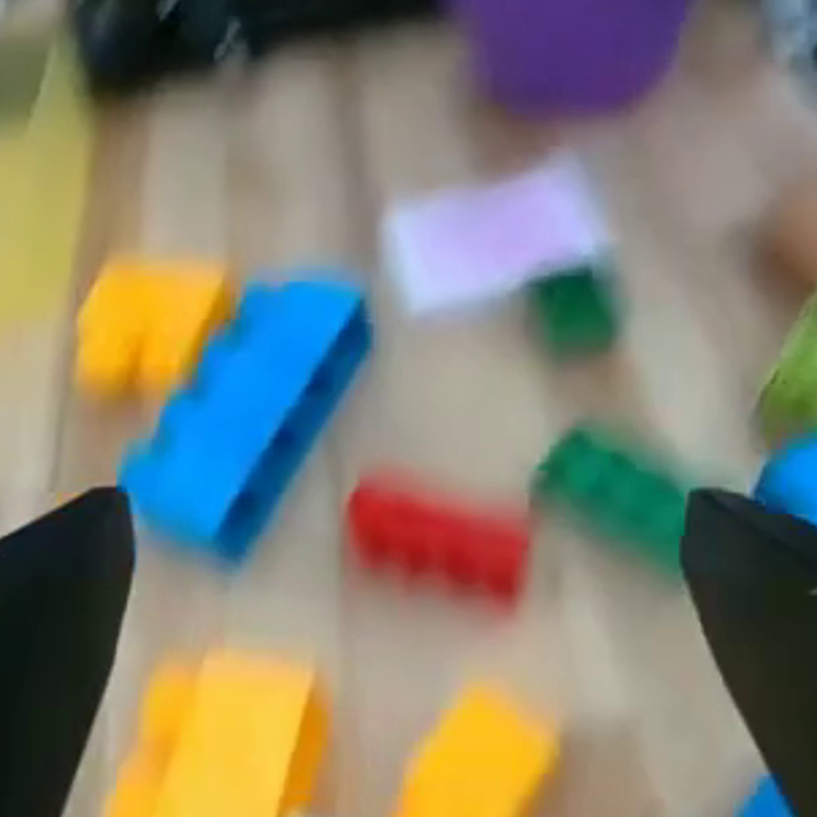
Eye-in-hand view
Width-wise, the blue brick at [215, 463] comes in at 5.8 cm.
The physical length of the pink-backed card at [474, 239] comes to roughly 10.0 cm.
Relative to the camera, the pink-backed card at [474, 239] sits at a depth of 40.5 cm.
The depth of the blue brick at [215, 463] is 33.9 cm.
